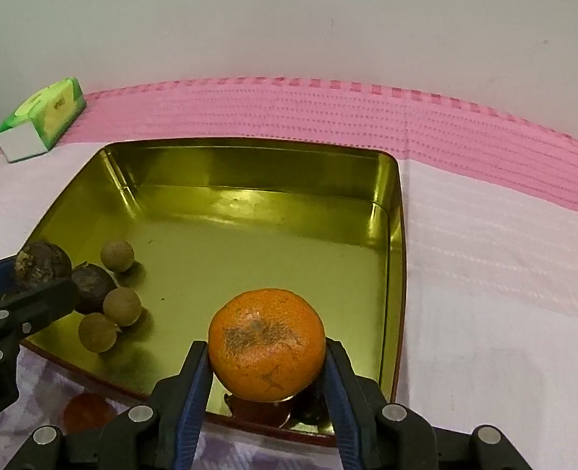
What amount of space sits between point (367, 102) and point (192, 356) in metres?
0.348

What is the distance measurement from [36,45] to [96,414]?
64.4 centimetres

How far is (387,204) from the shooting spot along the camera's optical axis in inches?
9.05

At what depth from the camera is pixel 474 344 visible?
17.0 cm

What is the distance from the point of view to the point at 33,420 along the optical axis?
0.140 meters

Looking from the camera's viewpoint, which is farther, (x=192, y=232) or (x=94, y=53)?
(x=94, y=53)

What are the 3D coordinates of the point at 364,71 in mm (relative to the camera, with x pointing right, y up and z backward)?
(98, 209, -378)

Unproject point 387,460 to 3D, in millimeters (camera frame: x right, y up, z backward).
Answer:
(24, -51, -61)

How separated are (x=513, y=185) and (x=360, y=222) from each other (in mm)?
172

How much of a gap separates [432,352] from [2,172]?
0.565 m

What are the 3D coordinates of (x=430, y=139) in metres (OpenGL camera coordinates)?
(0.144, 0.099, -0.308)

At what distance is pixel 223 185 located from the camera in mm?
265

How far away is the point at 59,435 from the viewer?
56 millimetres

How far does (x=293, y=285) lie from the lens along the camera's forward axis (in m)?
0.204

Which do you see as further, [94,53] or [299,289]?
[94,53]

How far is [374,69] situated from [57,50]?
52.6 centimetres

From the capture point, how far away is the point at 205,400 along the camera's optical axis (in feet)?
0.310

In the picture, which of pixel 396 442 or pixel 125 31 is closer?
pixel 396 442

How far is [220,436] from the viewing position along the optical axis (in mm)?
144

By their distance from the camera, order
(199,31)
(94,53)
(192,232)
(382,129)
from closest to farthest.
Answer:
(192,232) → (382,129) → (199,31) → (94,53)

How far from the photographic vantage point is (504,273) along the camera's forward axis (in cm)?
20.1

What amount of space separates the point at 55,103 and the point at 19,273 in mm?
376

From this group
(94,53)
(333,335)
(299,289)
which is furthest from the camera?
(94,53)
